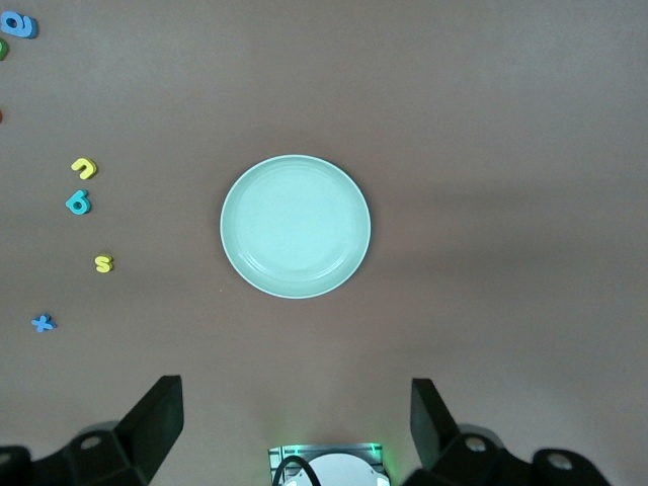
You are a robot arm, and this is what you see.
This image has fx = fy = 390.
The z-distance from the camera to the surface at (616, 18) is 46.9 cm.
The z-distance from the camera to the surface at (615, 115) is 50.6 cm.
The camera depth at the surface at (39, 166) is 50.8 cm.
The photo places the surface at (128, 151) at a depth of 50.5 cm.
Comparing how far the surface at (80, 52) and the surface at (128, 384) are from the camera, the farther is the surface at (128, 384).
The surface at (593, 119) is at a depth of 50.7 cm.
